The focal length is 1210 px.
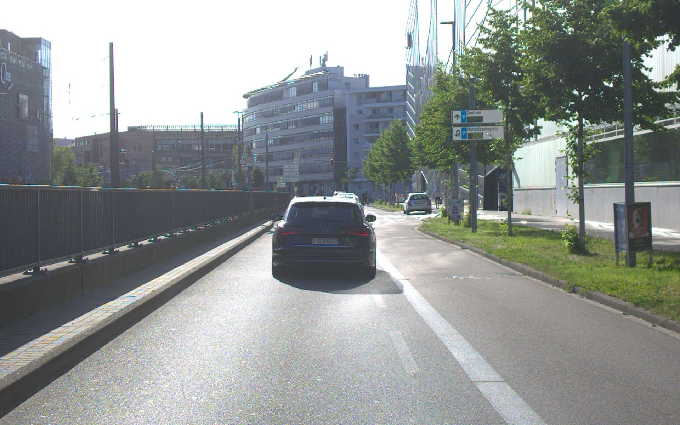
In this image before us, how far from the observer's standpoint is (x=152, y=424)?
8.11 meters

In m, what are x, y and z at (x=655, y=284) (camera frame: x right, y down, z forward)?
(4.82, 1.15, 18.45)

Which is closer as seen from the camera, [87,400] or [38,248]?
[87,400]

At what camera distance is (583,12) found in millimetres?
26515

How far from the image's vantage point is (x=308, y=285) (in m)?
20.0

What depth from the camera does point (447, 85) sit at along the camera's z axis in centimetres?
5635

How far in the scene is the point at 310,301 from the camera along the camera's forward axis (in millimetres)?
17034

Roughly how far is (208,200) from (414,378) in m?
22.0

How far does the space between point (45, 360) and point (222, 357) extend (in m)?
1.80

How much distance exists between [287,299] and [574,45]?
11.3 meters

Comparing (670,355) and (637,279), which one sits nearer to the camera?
(670,355)

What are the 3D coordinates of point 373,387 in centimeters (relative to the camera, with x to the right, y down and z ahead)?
(28, 142, 962)

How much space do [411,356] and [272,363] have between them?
1349 millimetres

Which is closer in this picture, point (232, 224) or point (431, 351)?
point (431, 351)

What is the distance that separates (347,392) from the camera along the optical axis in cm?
933

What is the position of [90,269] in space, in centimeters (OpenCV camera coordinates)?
(-319, 79, 1562)

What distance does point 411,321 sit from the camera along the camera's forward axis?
571 inches

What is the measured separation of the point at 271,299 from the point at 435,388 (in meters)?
8.19

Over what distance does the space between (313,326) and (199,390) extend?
14.7 ft

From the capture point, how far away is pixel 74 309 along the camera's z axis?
557 inches

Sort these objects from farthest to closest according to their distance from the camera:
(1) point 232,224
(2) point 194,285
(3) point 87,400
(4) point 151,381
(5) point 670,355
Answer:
(1) point 232,224, (2) point 194,285, (5) point 670,355, (4) point 151,381, (3) point 87,400

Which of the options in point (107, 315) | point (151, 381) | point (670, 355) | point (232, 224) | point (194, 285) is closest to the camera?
point (151, 381)

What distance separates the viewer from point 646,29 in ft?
54.4
